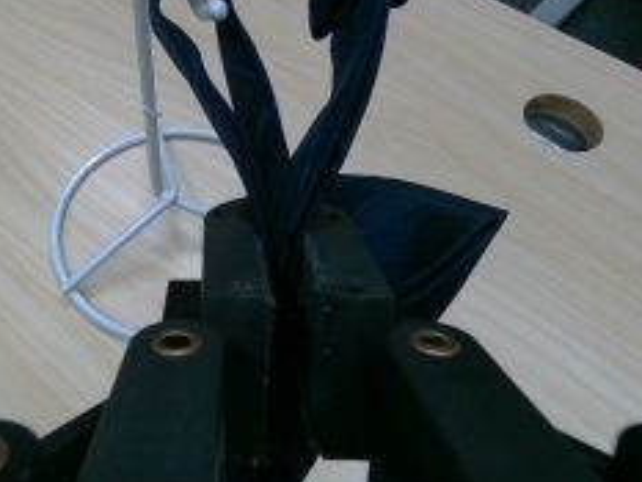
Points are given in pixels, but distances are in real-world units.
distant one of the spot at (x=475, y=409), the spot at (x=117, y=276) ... The spot at (x=117, y=276).
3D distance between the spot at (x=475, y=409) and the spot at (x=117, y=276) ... 26 cm.
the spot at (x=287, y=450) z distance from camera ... 9 cm.
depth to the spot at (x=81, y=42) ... 38 cm.
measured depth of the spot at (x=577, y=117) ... 42 cm.
